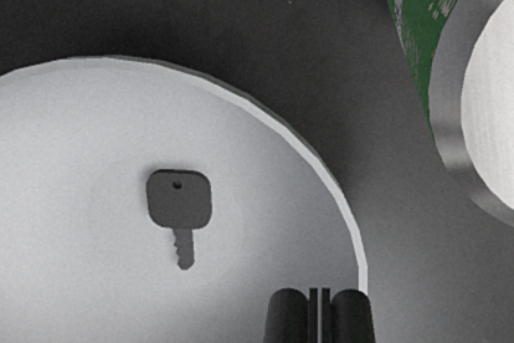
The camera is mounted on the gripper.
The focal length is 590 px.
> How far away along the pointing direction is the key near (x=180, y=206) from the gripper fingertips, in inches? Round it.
approx. 4 inches
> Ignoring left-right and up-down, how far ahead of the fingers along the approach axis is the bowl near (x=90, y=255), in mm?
approx. 101 millimeters
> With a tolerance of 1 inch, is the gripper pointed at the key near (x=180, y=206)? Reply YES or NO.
NO
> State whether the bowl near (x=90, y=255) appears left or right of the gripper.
left
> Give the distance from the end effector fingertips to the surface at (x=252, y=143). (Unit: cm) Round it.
approx. 9 centimeters
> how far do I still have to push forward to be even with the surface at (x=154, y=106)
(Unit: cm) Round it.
approx. 9 centimeters
